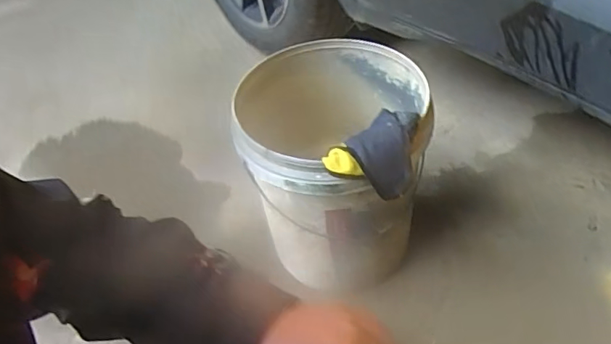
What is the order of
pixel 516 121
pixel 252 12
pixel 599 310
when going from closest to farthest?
pixel 599 310 → pixel 516 121 → pixel 252 12

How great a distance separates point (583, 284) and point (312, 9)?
81.1 cm

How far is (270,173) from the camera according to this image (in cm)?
70.1

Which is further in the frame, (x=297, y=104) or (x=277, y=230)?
(x=297, y=104)

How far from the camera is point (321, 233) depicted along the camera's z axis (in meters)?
0.787

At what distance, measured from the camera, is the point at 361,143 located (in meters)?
0.653

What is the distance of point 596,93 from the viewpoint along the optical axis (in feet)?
2.388

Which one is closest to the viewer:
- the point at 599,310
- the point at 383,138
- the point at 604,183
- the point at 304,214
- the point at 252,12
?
the point at 383,138

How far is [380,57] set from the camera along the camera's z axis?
84.9 cm

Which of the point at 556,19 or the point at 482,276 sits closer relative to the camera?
the point at 556,19

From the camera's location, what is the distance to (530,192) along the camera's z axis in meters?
1.034

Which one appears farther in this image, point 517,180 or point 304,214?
point 517,180

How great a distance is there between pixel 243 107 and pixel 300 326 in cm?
65.9

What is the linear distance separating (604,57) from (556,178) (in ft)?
1.488

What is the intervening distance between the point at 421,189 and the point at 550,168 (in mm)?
276

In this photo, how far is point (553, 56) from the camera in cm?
74.5

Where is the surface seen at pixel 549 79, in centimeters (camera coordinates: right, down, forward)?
(38.5, -14.6, 78.9)

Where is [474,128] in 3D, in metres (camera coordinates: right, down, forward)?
(0.401, -0.102, 1.182)

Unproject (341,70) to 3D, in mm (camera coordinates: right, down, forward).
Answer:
(65, -184, 904)

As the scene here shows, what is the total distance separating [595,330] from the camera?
830 millimetres

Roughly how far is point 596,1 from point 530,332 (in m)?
0.535

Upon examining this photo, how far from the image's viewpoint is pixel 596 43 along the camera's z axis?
658 mm

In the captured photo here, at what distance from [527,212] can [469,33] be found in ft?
1.274
